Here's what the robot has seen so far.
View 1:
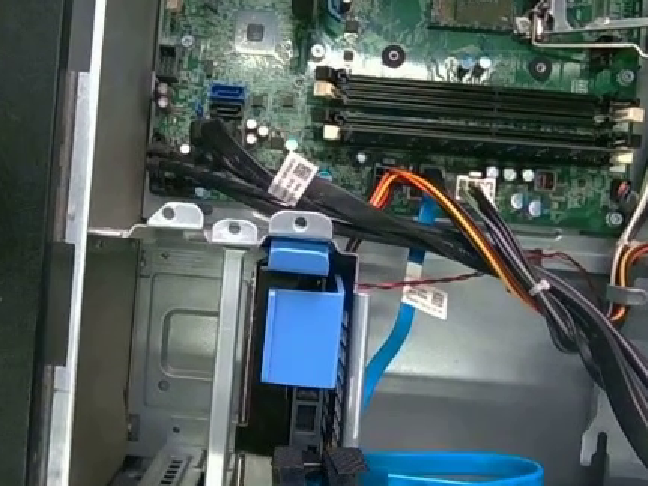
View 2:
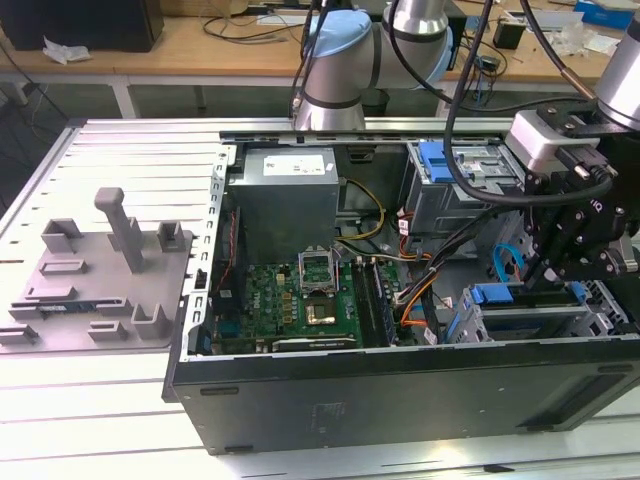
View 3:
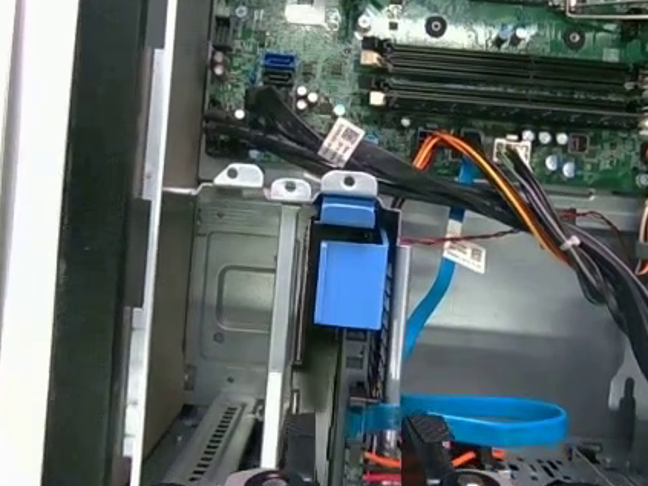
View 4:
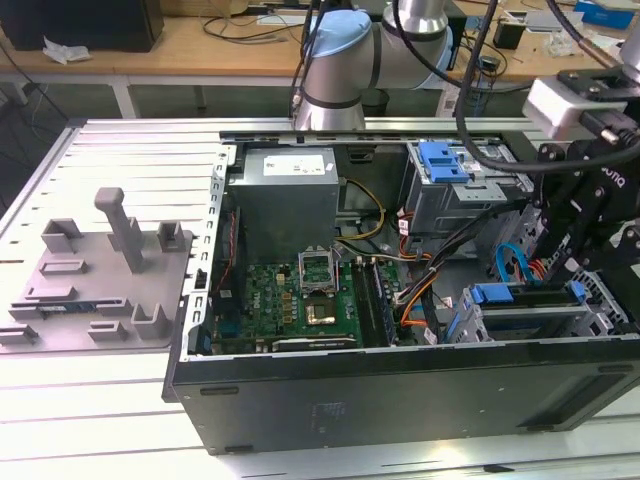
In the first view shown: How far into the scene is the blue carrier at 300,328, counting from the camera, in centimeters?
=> 16.5 centimeters
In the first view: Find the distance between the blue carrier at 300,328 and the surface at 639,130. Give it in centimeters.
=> 24.9 centimeters
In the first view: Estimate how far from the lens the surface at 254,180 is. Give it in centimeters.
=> 24.4 centimeters
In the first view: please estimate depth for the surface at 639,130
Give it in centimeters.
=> 32.5 centimeters
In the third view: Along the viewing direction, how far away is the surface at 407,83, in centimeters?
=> 31.7 centimeters
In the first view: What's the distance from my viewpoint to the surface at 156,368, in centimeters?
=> 31.4 centimeters
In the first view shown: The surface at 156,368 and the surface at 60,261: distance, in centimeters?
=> 17.7 centimeters
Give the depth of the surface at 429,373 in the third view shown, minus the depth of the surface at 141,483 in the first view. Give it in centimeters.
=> 8.7 centimeters
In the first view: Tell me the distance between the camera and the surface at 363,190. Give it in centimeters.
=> 30.5 centimeters
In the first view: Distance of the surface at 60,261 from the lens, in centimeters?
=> 14.9 centimeters
